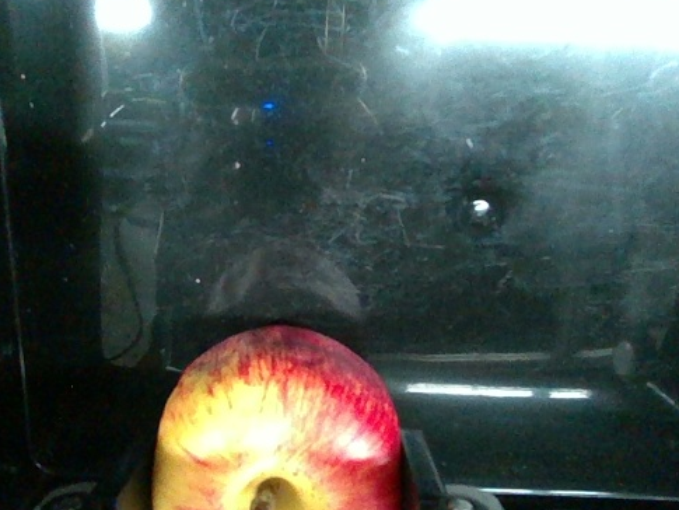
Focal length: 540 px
less depth (the apple at 279,460 vs the spot at pixel 73,458) - the apple at 279,460
range to the spot at pixel 11,384 - 18 cm
measured depth of the spot at pixel 448,35 - 16 cm
distance camera to the spot at pixel 132,131 - 16 cm
the spot at pixel 317,194–the apple at 279,460 distance - 8 cm
the spot at pixel 317,194 depth from viewpoint - 17 cm
the spot at pixel 616,101 z distance from camera - 17 cm
